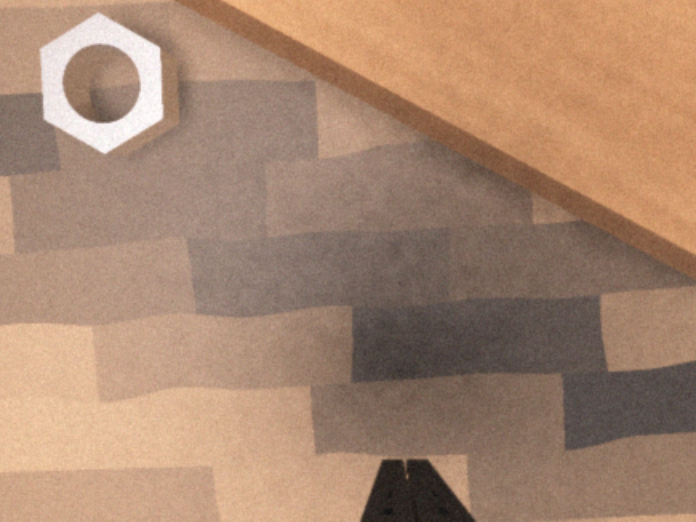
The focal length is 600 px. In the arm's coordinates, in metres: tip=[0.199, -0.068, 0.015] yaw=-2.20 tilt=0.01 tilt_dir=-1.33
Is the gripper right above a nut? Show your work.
Nut: at (77, 72)
Going straight down, the gripper lands at: (393, 410)
Offset right in the picture ≈ -0.071 m
Offset up in the picture ≈ 0.083 m
Picture right, in the arm's axes = (cos(yaw), sin(yaw)) = (cos(-2.20), sin(-2.20)) = (-0.589, -0.808)
Picture up, in the arm's axes = (-sin(yaw), cos(yaw)) = (0.808, -0.589)
Move = offset right * picture right + offset up * picture up = -0.071 * (-0.589, -0.808) + 0.083 * (0.808, -0.589) = (0.109, 0.008) m
Goal = tip + move = (0.199, -0.068) + (0.109, 0.008) = (0.308, -0.060) m
Length of the move = sqrt(0.109^2 + 0.008^2) = 0.109 m
Lined up (within 0.02 m)? 0.109 >= 0.02, so no
